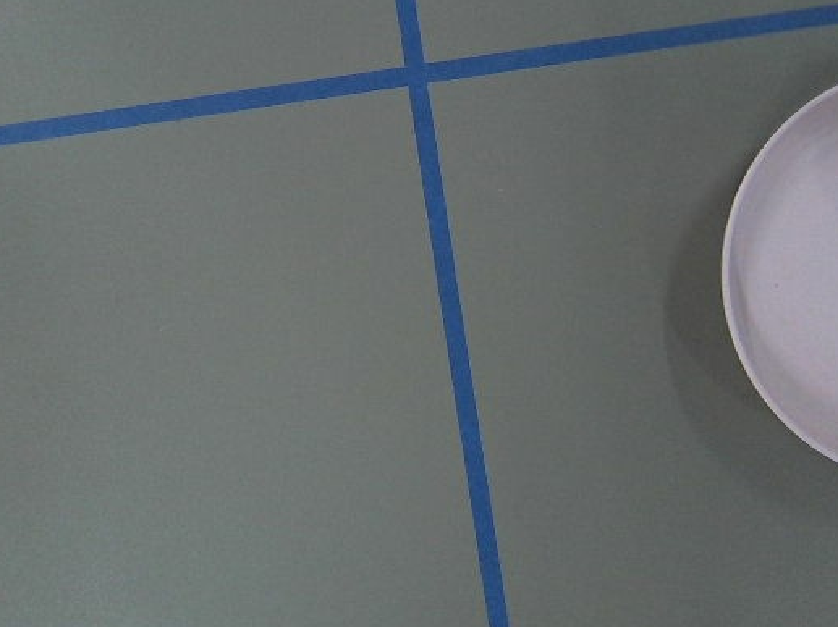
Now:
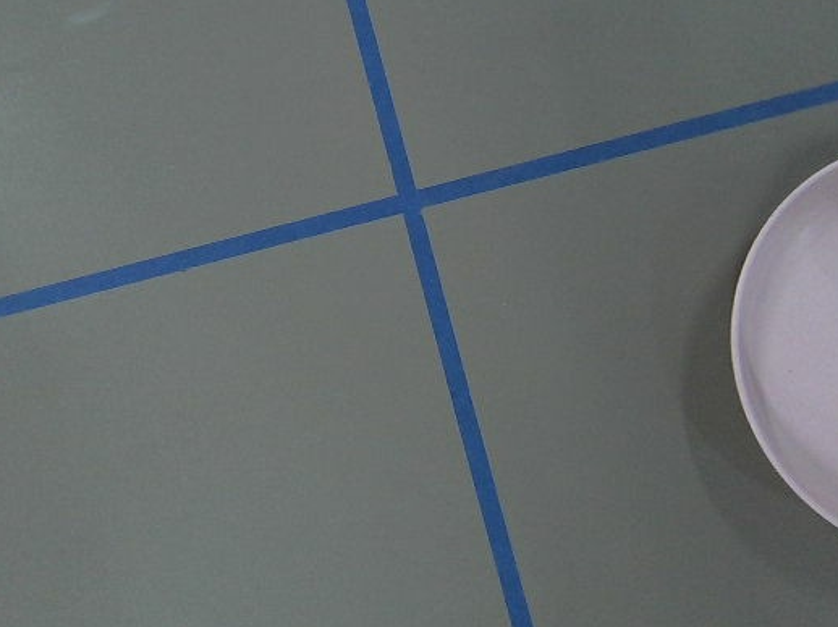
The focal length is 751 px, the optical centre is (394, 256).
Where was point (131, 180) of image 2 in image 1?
[131, 20]
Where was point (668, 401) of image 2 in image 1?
[652, 303]
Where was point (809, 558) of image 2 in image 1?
[768, 468]
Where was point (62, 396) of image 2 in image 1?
[43, 235]
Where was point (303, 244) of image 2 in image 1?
[303, 107]
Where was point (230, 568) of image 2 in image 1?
[199, 420]
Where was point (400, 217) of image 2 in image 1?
[405, 90]
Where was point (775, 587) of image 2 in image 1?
[731, 492]
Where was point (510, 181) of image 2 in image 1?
[521, 65]
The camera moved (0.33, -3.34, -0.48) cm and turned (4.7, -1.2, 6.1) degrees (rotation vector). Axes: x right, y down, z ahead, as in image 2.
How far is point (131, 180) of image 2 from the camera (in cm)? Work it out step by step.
In image 1: (131, 20)
Lens distortion: small
Corrected for the turn = (131, 20) rotated by (-4.7, 1.2, -6.1) degrees = (134, 115)
Parallax in y = 115 − 180 = -65 px
Pixels from centre = 115 − 256 = -141 px
Depth = (focal length × move down − pixels from centre × move ahead) ÷ parallax = (751 × (-3.34) − (-141) × (-0.48)) ÷ (-65) = (-2508.34 − 67.68) ÷ (-65) = -2576.02 ÷ (-65) = 39.6 cm
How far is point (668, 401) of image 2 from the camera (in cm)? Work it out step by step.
In image 1: (652, 303)
Lens distortion: small
Corrected for the turn = (652, 303) rotated by (-4.7, 1.2, -6.1) degrees = (678, 337)
Parallax in y = 337 − 401 = -64 px
Pixels from centre = 337 − 256 = 81 px
Depth = (focal length × move down − pixels from centre × move ahead) ÷ parallax = (751 × (-3.34) − 81 × (-0.48)) ÷ (-64) = (-2508.34 − (-38.88)) ÷ (-64) = -2469.46 ÷ (-64) = 38.6 cm
